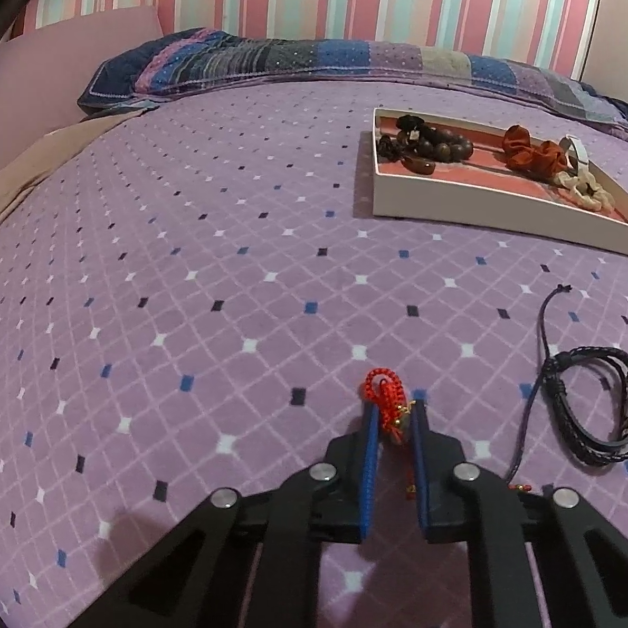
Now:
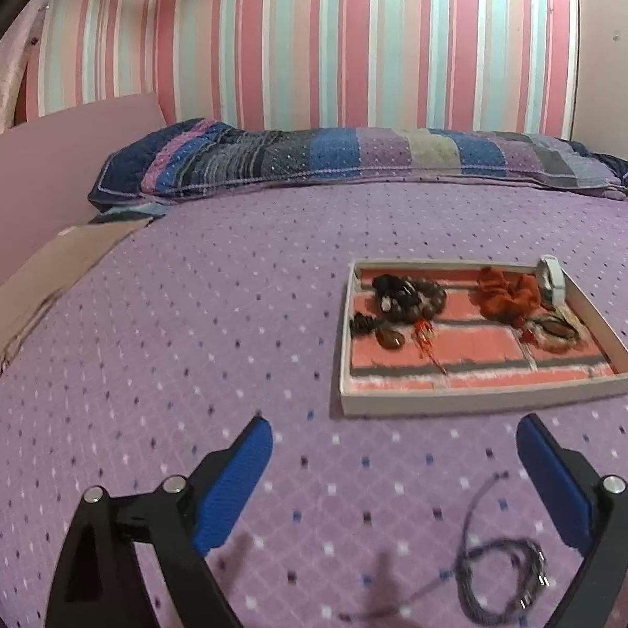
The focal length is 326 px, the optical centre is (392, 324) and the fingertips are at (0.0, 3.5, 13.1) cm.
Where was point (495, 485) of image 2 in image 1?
[559, 297]
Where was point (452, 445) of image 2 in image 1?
[503, 252]
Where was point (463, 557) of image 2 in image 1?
[548, 366]
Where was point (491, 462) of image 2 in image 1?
[548, 275]
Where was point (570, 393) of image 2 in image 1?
[613, 235]
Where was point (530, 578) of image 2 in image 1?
out of view
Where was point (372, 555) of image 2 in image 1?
[425, 359]
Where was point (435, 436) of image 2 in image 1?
[482, 241]
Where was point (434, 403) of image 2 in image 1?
[481, 205]
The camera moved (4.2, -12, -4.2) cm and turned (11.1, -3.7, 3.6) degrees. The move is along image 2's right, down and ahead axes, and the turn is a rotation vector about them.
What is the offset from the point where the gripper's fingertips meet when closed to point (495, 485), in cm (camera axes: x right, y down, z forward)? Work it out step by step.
In image 1: (559, 297)
Lens distortion: too large to triangulate
Depth: about 23.4 cm
Right of the camera: about 8.5 cm
Down from the camera: about 13.2 cm
Offset = (right, down, depth) - fingertips = (8.5, 13.2, 23.4) - (0.0, 3.5, 13.1) = (8.5, 9.7, 10.3) cm
Between the fingers? no
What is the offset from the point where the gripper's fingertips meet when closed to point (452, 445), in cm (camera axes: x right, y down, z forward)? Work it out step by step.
In image 1: (503, 252)
Lens distortion: too large to triangulate
Depth: about 26.8 cm
Right of the camera: about 5.3 cm
Down from the camera: about 10.5 cm
Offset = (right, down, depth) - fingertips = (5.3, 10.5, 26.8) - (0.0, 3.5, 13.1) = (5.3, 7.0, 13.7) cm
Between the fingers? no
